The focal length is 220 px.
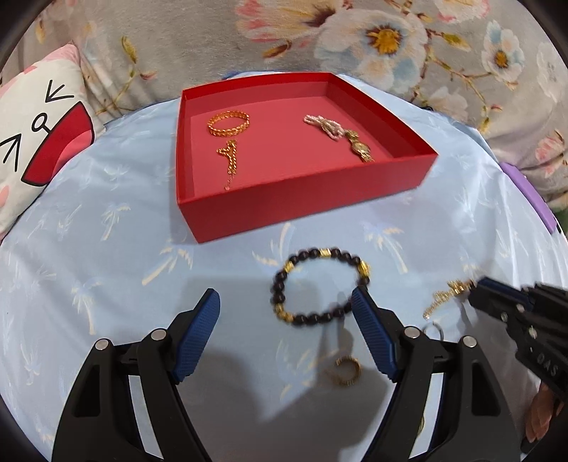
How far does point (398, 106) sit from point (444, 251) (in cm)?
29.5

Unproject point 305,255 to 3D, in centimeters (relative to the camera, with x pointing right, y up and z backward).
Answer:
(1.5, -1.8, -15.4)

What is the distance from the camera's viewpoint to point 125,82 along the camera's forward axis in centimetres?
28.7

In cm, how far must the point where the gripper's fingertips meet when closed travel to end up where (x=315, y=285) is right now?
2.6

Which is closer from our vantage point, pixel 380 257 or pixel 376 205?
pixel 380 257

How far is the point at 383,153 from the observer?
9.66 inches

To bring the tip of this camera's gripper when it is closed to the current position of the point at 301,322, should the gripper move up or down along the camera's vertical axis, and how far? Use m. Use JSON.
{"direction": "down", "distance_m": 0.021}

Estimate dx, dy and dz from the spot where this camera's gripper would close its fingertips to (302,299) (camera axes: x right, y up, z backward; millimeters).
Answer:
(12, -10, -6)

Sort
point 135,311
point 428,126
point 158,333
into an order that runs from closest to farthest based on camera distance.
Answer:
point 158,333, point 135,311, point 428,126

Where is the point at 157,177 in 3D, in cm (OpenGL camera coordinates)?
(-14.5, 6.1, -21.4)

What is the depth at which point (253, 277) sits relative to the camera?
0.480ft

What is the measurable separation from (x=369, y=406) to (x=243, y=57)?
49.1 centimetres

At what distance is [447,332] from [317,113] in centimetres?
31.6

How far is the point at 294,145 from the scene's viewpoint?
24.2 centimetres

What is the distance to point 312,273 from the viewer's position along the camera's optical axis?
5.89 inches

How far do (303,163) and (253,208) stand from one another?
4.02 inches

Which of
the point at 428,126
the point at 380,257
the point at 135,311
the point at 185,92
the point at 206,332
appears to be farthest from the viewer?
the point at 428,126

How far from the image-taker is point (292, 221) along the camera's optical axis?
0.592ft

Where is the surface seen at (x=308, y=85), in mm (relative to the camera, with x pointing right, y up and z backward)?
(40, 244, -308)

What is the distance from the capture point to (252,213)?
6.08 inches

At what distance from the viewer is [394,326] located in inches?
2.96

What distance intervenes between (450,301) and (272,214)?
0.534 feet

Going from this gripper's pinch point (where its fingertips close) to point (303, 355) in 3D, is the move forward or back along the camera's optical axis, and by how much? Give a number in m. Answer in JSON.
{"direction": "back", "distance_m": 0.018}

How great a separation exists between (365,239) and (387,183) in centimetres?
6.0

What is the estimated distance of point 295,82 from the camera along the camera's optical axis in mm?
298

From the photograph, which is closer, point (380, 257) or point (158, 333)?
point (158, 333)

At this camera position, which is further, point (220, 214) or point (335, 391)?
point (220, 214)
